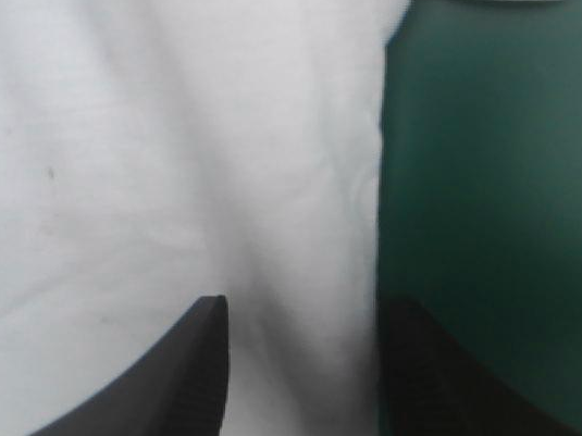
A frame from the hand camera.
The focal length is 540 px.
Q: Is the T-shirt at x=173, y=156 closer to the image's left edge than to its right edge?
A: Yes
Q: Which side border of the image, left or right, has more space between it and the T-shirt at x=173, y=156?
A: Right
